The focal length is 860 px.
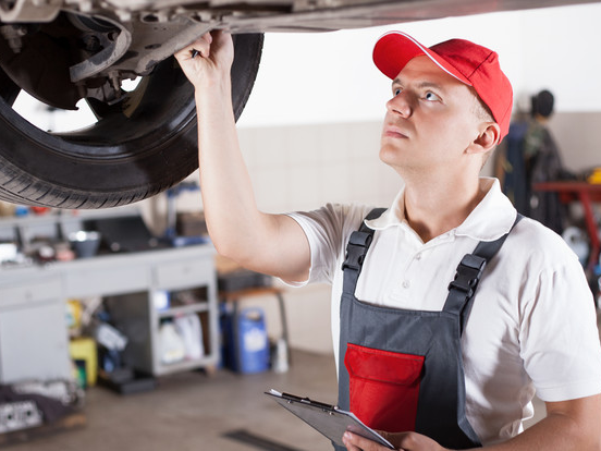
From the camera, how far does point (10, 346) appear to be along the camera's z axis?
4.67 meters

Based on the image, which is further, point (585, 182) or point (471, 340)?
point (585, 182)

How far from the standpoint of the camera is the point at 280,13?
1.20 meters

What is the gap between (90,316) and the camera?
18.7 ft

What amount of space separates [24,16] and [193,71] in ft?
1.18

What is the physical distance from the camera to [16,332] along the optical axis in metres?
4.70

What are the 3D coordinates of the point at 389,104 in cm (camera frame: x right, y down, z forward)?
(17, -23, 165)

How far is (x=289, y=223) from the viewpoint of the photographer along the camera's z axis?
1.74 metres

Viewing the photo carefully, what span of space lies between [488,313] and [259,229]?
17.8 inches

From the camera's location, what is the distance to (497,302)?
1508mm

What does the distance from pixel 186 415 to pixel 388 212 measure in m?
3.30

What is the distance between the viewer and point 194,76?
56.3 inches

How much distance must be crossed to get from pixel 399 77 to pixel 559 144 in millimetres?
6252

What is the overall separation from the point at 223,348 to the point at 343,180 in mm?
1757

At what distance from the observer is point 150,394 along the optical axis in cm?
520

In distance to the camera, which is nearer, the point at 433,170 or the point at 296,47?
the point at 433,170

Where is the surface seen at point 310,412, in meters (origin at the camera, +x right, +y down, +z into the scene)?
(0.02, 0.31, 1.44)

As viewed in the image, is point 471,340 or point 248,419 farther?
point 248,419

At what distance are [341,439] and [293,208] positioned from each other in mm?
5018

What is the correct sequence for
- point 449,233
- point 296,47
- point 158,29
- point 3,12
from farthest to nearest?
point 296,47, point 449,233, point 158,29, point 3,12

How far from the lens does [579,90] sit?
7.38 m

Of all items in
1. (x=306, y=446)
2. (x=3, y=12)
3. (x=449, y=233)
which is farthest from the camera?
(x=306, y=446)

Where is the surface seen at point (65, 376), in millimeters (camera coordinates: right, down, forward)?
(-1353, 870, 4885)
